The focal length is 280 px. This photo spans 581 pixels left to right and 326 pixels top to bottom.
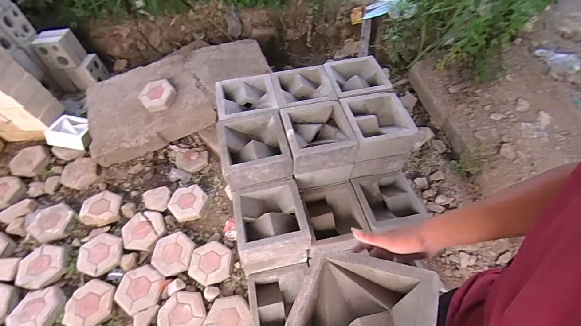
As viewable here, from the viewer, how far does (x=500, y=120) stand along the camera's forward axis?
4.866ft

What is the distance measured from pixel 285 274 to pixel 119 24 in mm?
2198

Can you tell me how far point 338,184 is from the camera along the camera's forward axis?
972 mm

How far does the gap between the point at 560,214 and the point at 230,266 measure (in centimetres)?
132.1

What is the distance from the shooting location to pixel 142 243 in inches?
56.51

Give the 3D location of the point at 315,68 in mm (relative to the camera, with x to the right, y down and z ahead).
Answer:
(93, -352, 1029)

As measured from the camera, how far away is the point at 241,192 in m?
0.860

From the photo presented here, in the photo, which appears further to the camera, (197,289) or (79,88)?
(79,88)

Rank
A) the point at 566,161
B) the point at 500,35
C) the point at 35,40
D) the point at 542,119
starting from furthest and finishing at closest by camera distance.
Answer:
the point at 35,40 > the point at 500,35 > the point at 542,119 > the point at 566,161

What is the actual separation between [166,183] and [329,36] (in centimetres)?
176.8

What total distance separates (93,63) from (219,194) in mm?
1421

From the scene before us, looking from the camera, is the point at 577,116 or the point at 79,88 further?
the point at 79,88

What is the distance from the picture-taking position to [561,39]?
6.408 feet

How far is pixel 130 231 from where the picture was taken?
57.03 inches

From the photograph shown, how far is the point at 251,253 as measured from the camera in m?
0.762

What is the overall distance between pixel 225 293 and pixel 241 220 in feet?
2.339

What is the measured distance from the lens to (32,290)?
1304mm

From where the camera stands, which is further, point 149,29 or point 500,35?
point 149,29

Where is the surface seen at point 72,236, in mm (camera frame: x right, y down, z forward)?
(-1154, 392, 1470)

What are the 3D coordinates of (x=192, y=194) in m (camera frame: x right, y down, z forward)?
(-0.562, 0.179, 1.585)

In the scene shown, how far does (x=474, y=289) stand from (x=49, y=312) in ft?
5.316

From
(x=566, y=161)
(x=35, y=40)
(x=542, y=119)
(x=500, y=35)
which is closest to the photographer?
(x=566, y=161)

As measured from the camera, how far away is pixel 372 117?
0.907m
